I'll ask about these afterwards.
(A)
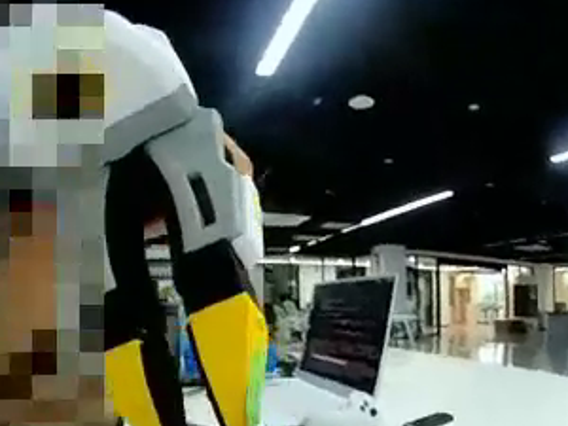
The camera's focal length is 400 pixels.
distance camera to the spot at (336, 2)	7ft
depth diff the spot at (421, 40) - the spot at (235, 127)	-5ft
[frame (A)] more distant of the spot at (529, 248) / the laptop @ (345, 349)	the spot at (529, 248)
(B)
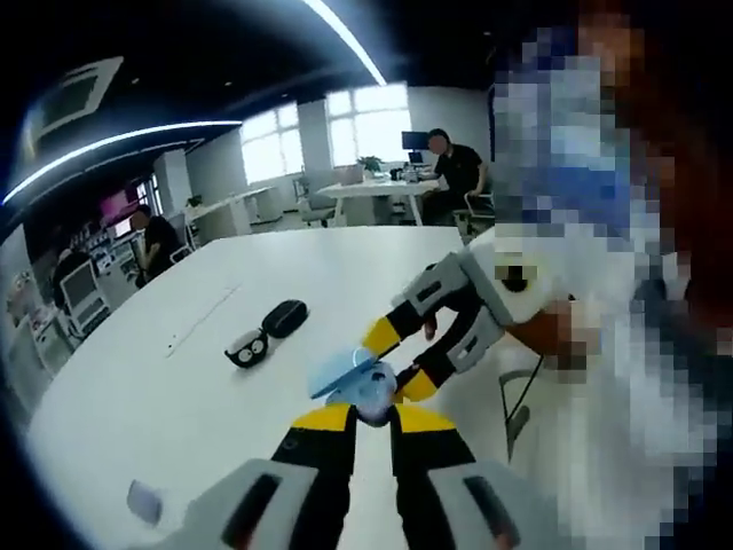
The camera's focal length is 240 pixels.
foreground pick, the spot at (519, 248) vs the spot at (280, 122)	the spot at (519, 248)
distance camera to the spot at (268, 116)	13ft
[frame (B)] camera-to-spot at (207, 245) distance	3ft
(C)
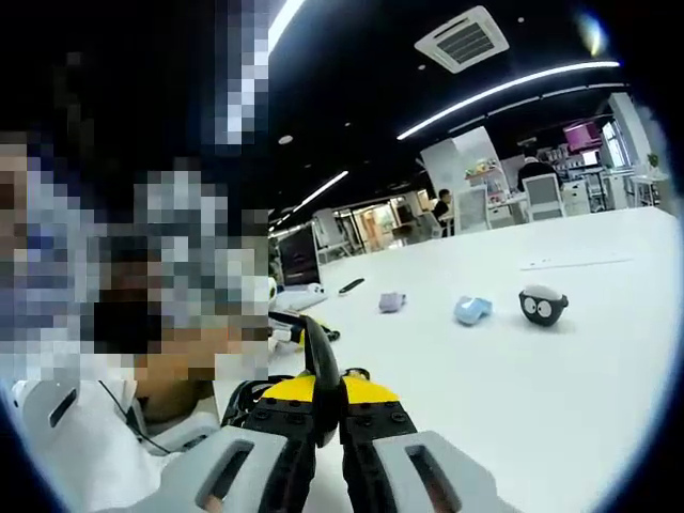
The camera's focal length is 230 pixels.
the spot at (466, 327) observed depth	1ft
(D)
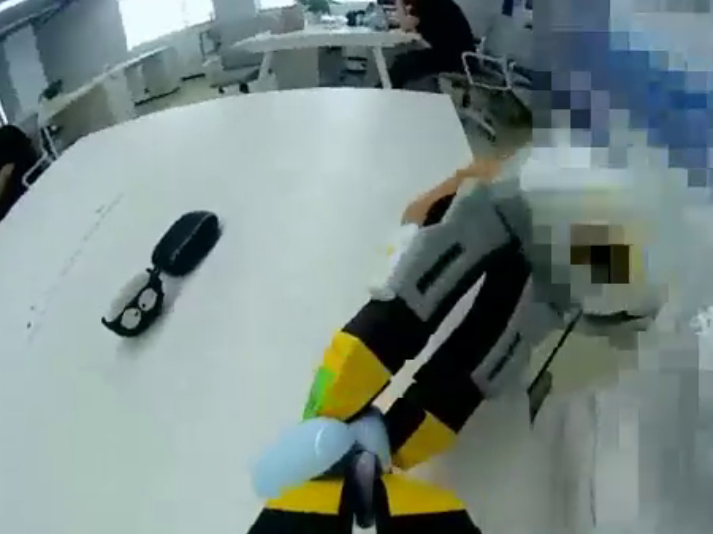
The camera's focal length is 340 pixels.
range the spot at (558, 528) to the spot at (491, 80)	8ft
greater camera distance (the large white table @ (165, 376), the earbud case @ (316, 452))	the large white table
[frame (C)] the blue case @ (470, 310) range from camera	1ft
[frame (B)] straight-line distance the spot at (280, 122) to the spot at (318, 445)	18ft
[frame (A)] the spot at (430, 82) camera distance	10ft
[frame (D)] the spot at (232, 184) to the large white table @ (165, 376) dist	1ft
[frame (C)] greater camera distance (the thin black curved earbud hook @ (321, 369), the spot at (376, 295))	the spot at (376, 295)
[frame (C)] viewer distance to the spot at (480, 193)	5ft
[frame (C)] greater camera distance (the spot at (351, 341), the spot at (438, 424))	the spot at (351, 341)
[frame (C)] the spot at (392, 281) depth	2ft
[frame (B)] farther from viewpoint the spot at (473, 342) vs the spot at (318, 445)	the spot at (473, 342)
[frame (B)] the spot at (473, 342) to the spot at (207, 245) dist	4ft
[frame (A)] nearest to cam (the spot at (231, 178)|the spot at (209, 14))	the spot at (231, 178)
